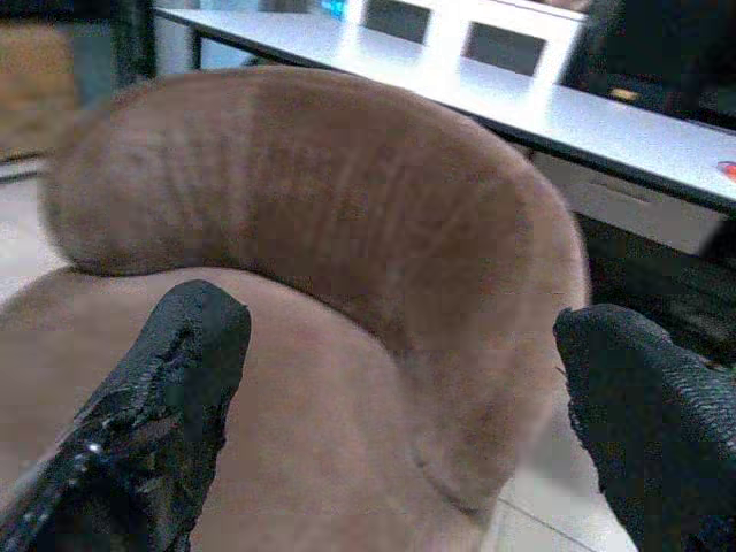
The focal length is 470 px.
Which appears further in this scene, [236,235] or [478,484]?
[236,235]

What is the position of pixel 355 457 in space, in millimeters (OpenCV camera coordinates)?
(-16, 235, 589)

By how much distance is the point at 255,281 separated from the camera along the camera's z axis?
855mm

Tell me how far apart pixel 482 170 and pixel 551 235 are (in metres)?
0.151

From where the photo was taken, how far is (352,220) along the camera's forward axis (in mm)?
768

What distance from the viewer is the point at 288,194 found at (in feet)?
2.617

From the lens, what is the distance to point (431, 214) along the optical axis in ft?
2.321

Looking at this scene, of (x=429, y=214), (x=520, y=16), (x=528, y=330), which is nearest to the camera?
(x=528, y=330)

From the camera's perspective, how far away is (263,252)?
0.846m

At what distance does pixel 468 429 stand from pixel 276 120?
0.580 meters

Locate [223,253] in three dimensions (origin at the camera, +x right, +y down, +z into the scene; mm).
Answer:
(-268, -33, 861)

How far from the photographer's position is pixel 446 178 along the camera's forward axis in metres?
0.708

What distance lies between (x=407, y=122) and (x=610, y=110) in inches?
26.13

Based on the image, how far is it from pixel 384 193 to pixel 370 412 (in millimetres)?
336

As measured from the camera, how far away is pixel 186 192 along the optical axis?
0.789 meters

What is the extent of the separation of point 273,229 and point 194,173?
0.524 feet

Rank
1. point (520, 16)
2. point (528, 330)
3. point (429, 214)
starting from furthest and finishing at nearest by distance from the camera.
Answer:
point (520, 16), point (429, 214), point (528, 330)

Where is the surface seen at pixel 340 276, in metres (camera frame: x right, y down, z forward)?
(-0.047, 0.009, 0.796)

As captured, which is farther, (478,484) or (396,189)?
(396,189)

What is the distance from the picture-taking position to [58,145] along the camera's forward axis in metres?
0.719

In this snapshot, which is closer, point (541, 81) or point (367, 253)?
point (367, 253)

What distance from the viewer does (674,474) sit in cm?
6.7
